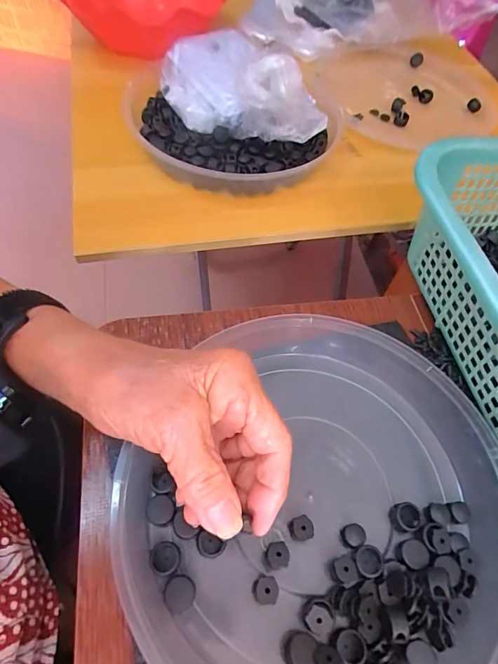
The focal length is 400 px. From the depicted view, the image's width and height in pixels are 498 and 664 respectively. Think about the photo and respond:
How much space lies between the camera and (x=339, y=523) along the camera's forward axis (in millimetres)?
261

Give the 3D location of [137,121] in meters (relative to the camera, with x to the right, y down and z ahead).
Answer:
(-0.123, -0.231, 0.445)

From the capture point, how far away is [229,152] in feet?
1.42

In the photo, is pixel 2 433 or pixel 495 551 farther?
pixel 495 551

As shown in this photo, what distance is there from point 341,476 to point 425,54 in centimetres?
61.8

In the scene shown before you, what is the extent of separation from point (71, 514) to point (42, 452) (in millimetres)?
116

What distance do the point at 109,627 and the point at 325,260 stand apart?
3.207 ft

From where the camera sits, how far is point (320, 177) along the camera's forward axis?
1.473 ft

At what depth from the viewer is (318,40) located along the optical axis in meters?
0.58

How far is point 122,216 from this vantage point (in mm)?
419

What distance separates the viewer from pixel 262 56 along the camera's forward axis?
0.39m

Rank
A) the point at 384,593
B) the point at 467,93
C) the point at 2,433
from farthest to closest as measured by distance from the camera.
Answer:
the point at 467,93 > the point at 384,593 > the point at 2,433

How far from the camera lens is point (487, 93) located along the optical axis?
0.55m

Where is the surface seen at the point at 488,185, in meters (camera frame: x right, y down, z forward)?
(0.216, -0.132, 0.366)

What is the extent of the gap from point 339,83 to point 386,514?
1.917 ft

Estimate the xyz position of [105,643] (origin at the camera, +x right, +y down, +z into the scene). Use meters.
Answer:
(-0.080, 0.173, 0.226)

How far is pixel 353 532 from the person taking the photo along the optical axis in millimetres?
250

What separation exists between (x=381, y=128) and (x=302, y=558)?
1.623 feet

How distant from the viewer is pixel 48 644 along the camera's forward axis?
303mm

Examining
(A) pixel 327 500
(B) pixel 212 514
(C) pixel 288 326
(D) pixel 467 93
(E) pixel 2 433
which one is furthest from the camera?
(D) pixel 467 93

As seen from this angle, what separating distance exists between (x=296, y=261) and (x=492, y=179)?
2.487 feet

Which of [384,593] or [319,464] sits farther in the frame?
[319,464]

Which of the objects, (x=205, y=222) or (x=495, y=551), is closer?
(x=495, y=551)
